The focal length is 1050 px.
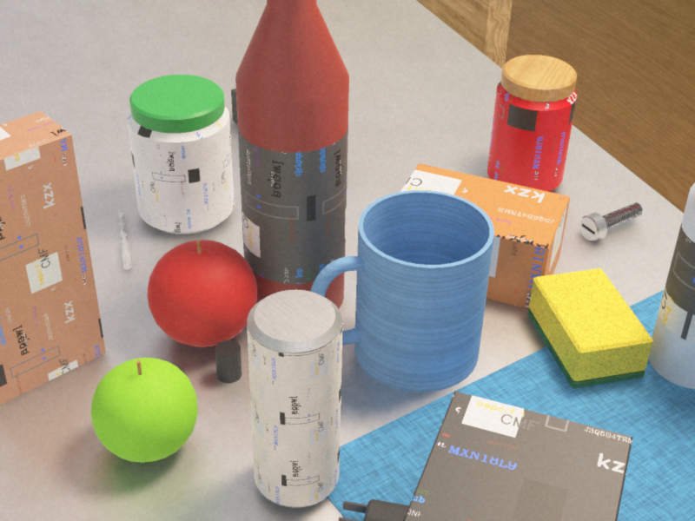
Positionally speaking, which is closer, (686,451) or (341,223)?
(686,451)

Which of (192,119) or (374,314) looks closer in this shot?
(374,314)

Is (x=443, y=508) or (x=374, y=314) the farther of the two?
(x=374, y=314)

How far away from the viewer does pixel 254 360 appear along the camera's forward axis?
0.580m

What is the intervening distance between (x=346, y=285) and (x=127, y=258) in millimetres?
176

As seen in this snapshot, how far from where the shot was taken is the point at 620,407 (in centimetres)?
71.6

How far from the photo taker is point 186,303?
2.341 feet

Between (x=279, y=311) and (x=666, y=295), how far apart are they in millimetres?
291

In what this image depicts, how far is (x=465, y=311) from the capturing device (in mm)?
693

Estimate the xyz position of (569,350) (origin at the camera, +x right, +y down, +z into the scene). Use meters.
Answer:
(0.154, 0.062, 0.724)

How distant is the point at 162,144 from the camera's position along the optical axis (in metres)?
0.814

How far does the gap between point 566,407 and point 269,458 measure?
0.220 meters

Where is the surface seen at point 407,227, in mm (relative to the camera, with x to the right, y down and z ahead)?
(43, -23, 748)

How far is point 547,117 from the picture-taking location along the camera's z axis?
87.6 cm

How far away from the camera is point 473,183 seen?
2.725 ft

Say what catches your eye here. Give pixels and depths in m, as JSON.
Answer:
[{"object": "jar", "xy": [181, 153], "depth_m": 0.818}, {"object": "can", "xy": [295, 396], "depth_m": 0.579}, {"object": "mug", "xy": [418, 302], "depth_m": 0.678}, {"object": "sponge", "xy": [589, 328], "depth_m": 0.726}]

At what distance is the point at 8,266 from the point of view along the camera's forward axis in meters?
0.657

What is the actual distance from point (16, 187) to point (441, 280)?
26.9 centimetres
